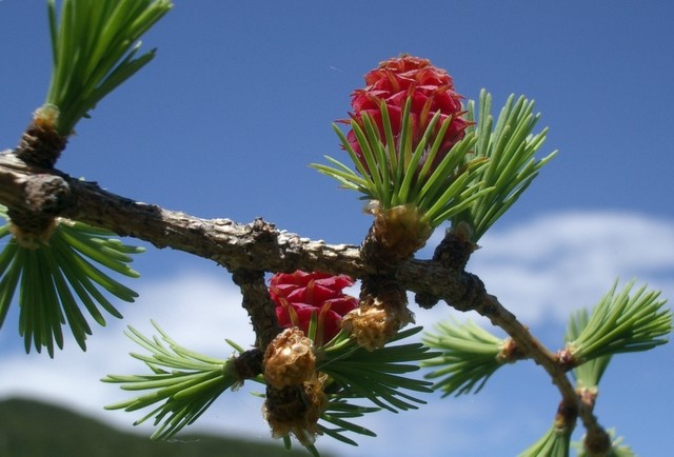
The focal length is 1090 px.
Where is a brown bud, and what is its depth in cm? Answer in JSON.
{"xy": [296, 410], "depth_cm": 15.1}
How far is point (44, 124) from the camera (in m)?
0.143
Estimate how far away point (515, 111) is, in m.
0.176
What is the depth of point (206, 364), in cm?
16.4
